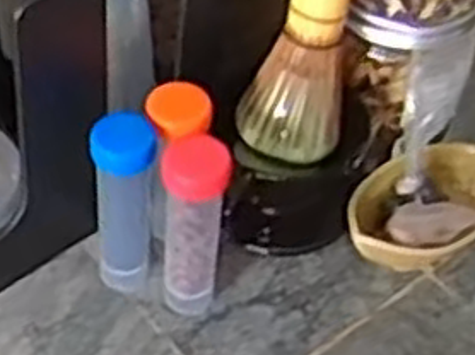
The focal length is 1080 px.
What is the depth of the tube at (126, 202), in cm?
59.5
